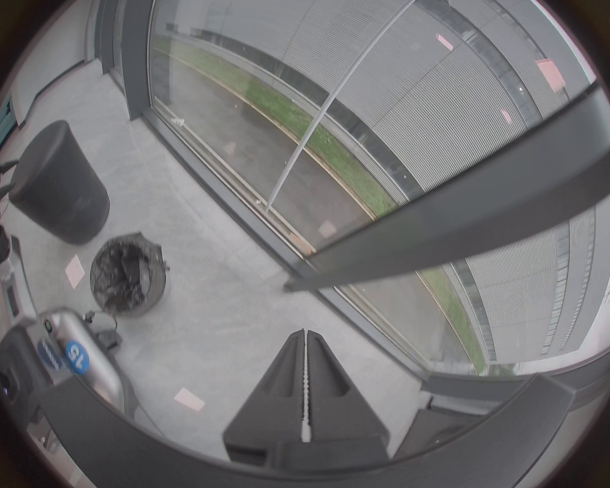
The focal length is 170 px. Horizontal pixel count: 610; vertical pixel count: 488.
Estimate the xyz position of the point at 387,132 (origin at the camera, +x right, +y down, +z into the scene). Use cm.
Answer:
(17.3, -23.1, 29.3)

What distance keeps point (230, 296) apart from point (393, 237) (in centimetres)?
63.3

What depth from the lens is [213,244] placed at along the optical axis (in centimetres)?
67.9

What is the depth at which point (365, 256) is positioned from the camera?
0.354 metres

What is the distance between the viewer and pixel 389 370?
34.39 inches

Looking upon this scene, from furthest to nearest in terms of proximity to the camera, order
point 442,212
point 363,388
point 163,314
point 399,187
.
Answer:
point 363,388
point 163,314
point 399,187
point 442,212

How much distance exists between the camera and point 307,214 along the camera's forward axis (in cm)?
60.1

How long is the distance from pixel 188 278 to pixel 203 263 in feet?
0.284

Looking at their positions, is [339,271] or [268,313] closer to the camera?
[339,271]

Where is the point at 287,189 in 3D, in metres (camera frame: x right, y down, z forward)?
(-0.060, -0.188, 0.570)

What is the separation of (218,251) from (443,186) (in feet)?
2.579

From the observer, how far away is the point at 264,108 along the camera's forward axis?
1.293 feet

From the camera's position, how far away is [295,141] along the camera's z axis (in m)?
0.428

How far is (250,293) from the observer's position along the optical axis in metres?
0.687

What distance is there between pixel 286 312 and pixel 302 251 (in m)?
0.286

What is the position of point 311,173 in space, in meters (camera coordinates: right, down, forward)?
(0.020, -0.206, 0.474)

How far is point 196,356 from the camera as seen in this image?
0.512 meters

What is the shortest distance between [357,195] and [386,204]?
0.268 feet

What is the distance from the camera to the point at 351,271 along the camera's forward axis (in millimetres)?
387

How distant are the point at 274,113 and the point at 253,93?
0.315 feet

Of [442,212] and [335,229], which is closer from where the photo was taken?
[442,212]

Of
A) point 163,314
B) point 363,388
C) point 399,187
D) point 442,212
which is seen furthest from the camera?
point 363,388
